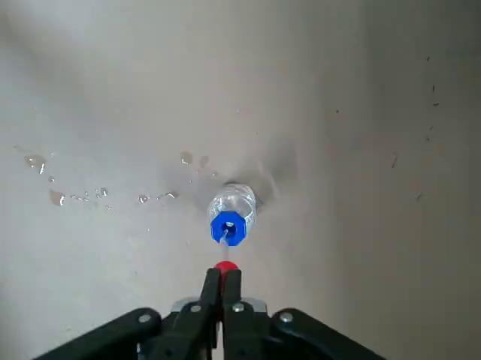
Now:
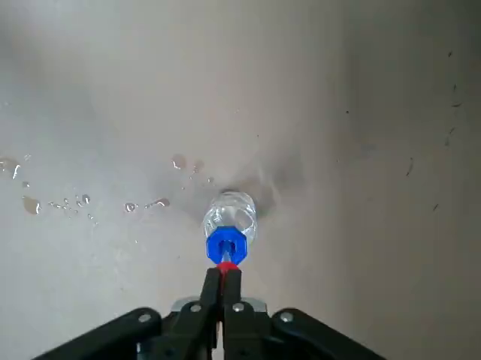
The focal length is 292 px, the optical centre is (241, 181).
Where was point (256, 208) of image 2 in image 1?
[256, 198]
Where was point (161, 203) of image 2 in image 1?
[171, 195]
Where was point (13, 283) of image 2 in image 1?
[40, 268]
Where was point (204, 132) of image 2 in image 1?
[209, 131]
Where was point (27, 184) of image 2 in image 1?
[52, 179]
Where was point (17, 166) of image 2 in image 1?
[43, 163]
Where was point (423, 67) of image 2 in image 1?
[404, 71]
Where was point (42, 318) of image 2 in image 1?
[65, 300]
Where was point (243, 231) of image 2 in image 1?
[243, 217]
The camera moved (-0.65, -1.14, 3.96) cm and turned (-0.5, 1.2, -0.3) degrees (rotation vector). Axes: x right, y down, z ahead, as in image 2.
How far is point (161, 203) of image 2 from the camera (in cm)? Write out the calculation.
In image 1: (171, 195)
Lens distortion: small
Corrected for the turn = (171, 195) rotated by (0.5, -1.2, 0.3) degrees = (164, 192)
Shift in y = 192 - 203 = -11 px
Pixels from centre = 192 - 181 = 11 px
Depth = (focal length * move down - pixels from centre * move ahead) / shift = (292 * (-1.14) - 11 * 3.96) / (-11) = (-332.88 - 43.56) / (-11) = -376.44 / (-11) = 34.2 cm
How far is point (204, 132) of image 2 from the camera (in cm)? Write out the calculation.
In image 1: (209, 131)
Lens distortion: small
Corrected for the turn = (209, 131) rotated by (0.5, -1.2, 0.3) degrees = (203, 128)
Shift in y = 128 - 132 = -4 px, too small to triangulate
Depth by eye ≈ 33.4 cm
